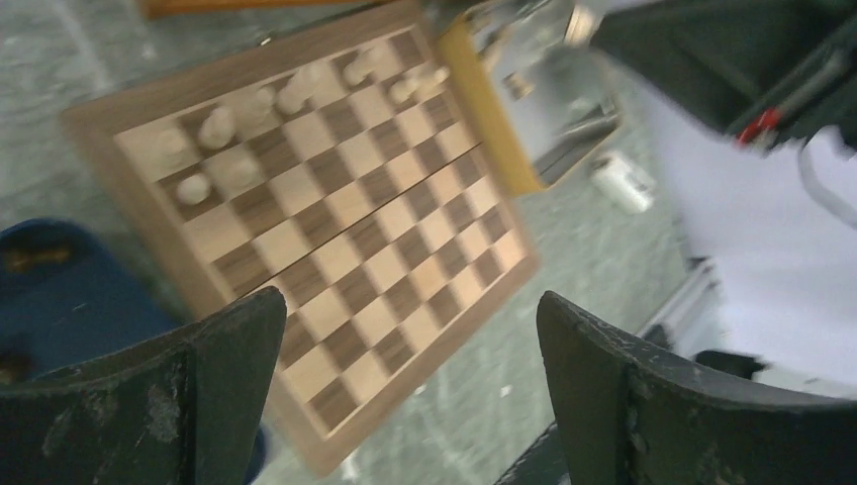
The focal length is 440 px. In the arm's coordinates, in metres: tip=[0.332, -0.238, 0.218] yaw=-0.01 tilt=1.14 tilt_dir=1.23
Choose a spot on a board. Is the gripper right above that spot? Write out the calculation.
Board: at (370, 224)
Where the gripper would land: (264, 300)
Offset right in the picture ~ 0.077 m
Offset up in the picture ~ 0.061 m
Picture right, in the arm's axes = (cos(yaw), sin(yaw)) = (cos(-0.01), sin(-0.01)) = (1.000, -0.010)
Picture up, in the arm's axes = (-sin(yaw), cos(yaw)) = (0.010, 1.000)
Move = offset right * picture right + offset up * picture up = 0.077 * (1.000, -0.010) + 0.061 * (0.010, 1.000) = (0.078, 0.060) m
New position = tip + move = (0.332, -0.238) + (0.078, 0.060) = (0.410, -0.178) m
Length of the move = sqrt(0.078**2 + 0.060**2) = 0.098 m
Lined up (within 0.02 m)? 0.098 >= 0.02, so no
